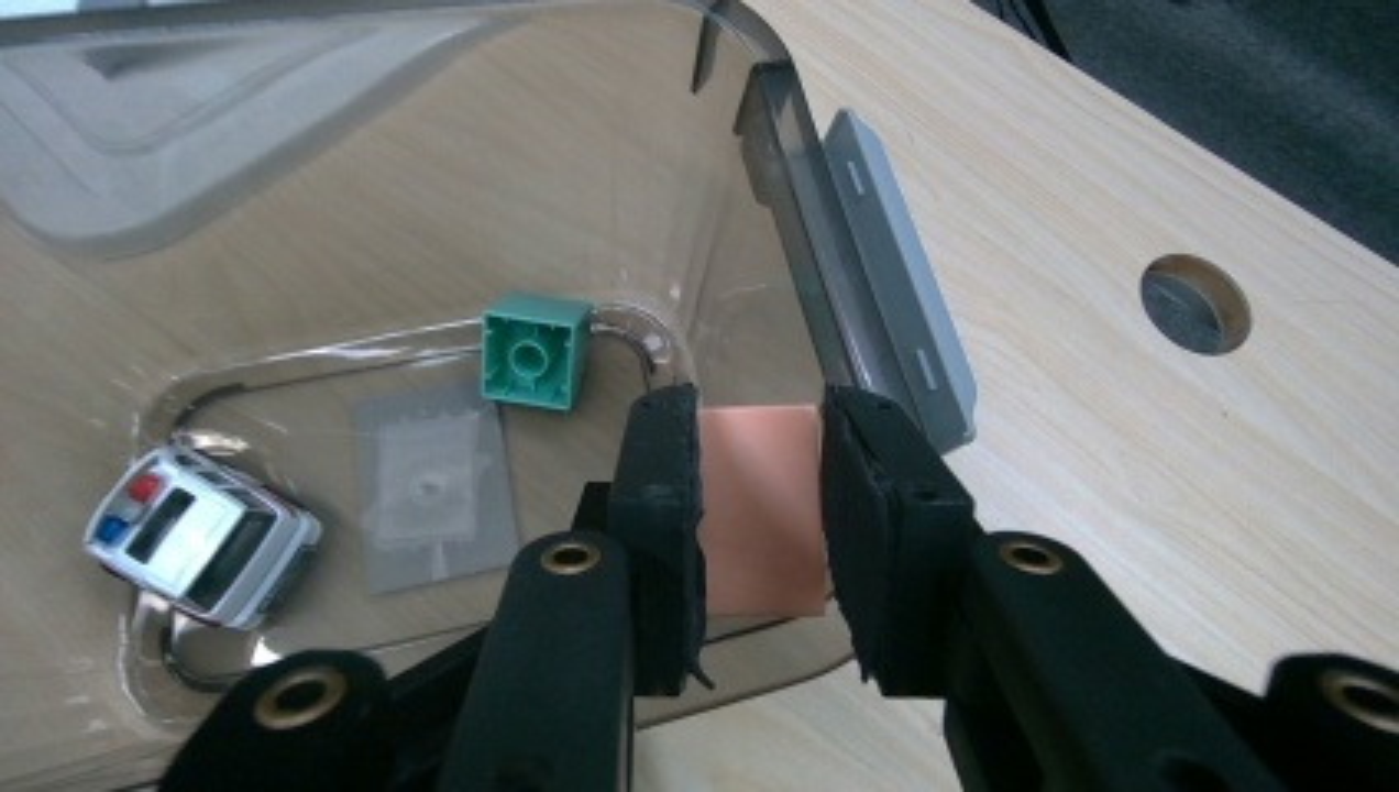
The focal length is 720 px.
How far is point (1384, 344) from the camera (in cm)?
31.4
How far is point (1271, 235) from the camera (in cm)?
33.0
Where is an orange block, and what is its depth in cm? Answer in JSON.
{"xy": [763, 513], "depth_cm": 10.8}
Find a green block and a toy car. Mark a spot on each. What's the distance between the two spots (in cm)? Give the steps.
Green block: at (539, 351), depth ≈ 25.4 cm
Toy car: at (202, 539), depth ≈ 19.9 cm
Gap in the image plane ≈ 9.9 cm
Depth gap = 25.4 − 19.9 = 5.5 cm
Distance = √(gap in the image plane² + depth gap²) = √(9.9² + 5.5²) = 11.3 cm
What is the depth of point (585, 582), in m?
0.069
